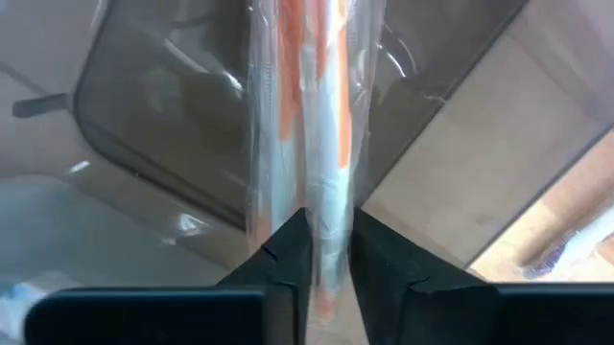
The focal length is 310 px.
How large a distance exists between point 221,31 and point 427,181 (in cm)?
10.3

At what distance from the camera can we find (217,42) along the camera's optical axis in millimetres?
112

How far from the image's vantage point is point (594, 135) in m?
0.13

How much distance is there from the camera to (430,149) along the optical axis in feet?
0.43

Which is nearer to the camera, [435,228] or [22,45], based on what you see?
[22,45]

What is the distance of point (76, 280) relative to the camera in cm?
14.8

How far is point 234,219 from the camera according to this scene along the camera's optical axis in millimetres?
140

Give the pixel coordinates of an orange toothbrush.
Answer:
[326, 182]

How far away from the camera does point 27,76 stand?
11.6 centimetres

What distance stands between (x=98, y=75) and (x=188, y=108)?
35mm

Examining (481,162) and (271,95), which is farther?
(481,162)

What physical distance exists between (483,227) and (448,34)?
0.291ft

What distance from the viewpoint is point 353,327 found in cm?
16.9

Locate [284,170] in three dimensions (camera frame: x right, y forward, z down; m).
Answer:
(-0.007, 0.109, 0.000)

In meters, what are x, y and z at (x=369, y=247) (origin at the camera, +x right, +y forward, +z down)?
(0.016, 0.079, 0.020)

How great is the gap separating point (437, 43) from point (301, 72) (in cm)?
5.7

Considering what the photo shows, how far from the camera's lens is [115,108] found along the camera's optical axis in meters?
0.12
